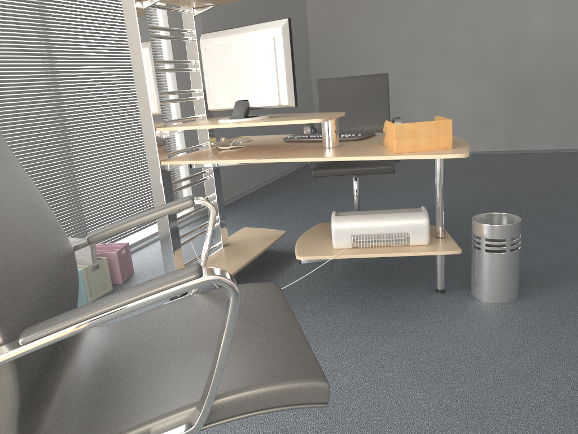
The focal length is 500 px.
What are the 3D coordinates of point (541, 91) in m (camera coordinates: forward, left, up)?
(5.70, -2.88, 1.43)

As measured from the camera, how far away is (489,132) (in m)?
6.03

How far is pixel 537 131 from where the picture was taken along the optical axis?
5.83m

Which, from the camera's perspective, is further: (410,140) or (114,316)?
(410,140)

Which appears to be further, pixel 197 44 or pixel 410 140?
pixel 197 44

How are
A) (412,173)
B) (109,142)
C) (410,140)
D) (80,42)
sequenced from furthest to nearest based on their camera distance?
1. (412,173)
2. (109,142)
3. (80,42)
4. (410,140)

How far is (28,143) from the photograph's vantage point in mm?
2796

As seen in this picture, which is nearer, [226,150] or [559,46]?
[226,150]

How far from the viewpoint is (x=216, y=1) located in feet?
8.12

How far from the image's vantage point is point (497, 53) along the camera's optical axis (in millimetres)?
5772

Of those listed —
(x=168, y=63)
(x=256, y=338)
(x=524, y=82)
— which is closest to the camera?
(x=256, y=338)

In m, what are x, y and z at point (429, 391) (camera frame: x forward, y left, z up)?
(1.69, -0.47, -0.59)

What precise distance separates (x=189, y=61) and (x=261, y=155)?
0.76m

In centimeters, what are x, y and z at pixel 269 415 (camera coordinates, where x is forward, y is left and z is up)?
(164, 6, -65)

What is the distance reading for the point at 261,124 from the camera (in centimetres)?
213

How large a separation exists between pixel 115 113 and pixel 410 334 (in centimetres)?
247

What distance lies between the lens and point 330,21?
639cm

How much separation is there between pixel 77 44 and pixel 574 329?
3.08 metres

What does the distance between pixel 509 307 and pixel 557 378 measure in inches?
21.6

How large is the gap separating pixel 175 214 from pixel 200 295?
1.32 metres

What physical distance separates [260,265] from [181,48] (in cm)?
202

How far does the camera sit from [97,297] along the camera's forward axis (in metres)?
2.73

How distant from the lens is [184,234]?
2657mm
